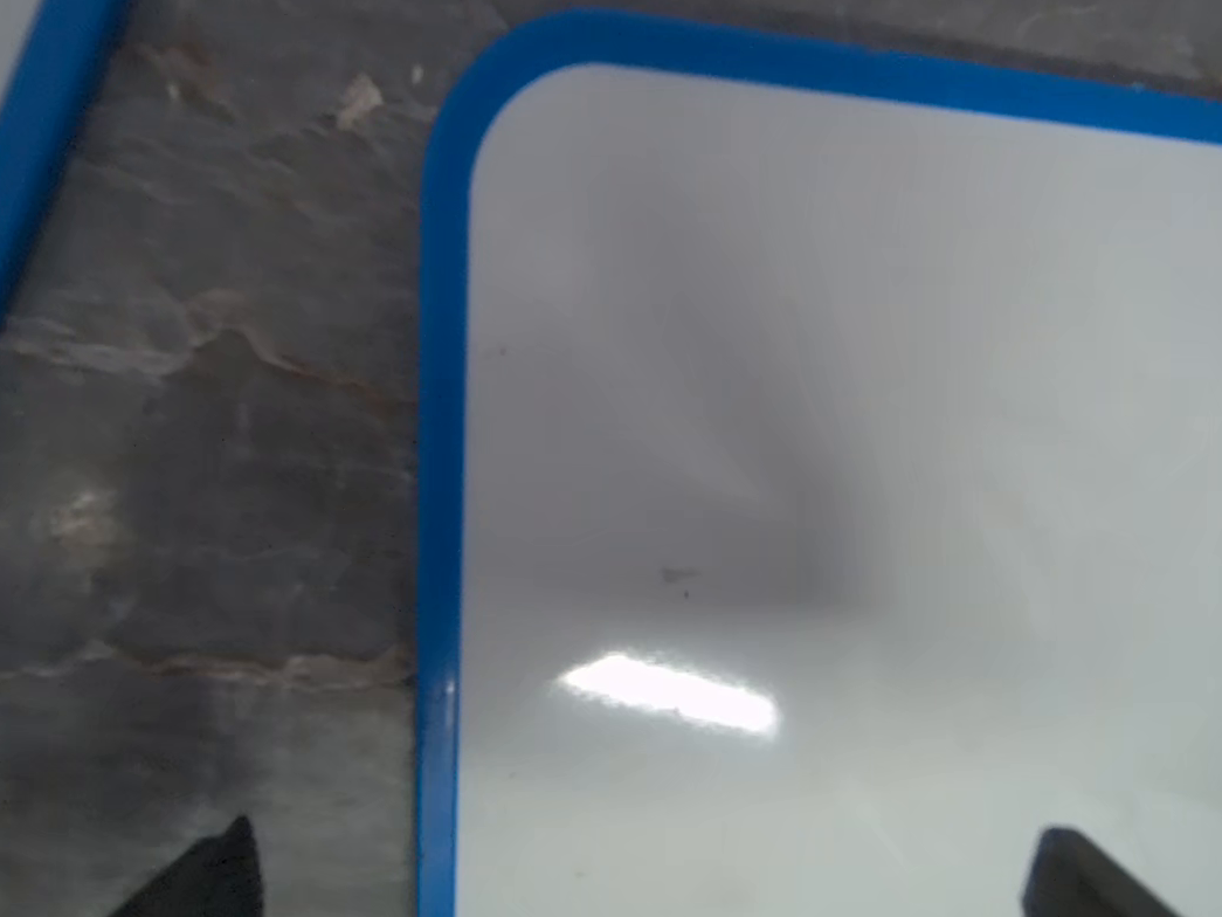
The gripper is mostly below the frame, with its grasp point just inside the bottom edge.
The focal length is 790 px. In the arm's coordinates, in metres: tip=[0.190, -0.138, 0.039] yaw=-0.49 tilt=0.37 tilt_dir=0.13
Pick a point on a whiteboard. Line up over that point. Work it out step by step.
Whiteboard: at (1026, 452)
Going straight down, the gripper lands at: (569, 752)
Offset right in the image ≈ 0.075 m
Offset up in the image ≈ 0.038 m
Image right, in the arm's axes = (cos(yaw), sin(yaw)) = (cos(-0.49), sin(-0.49)) = (0.882, -0.471)
Image up, in the arm's axes = (-sin(yaw), cos(yaw)) = (0.471, 0.882)
Move = offset right * image right + offset up * image up = 0.075 * (0.882, -0.471) + 0.038 * (0.471, 0.882) = (0.084, -0.002) m
Target = tip + move = (0.190, -0.138) + (0.084, -0.002) = (0.274, -0.140) m
Distance to move = sqrt(0.084^2 + (-0.002)^2) = 0.084 m
Lined up before the move (within 0.02 m)? 0.084 >= 0.02, so no
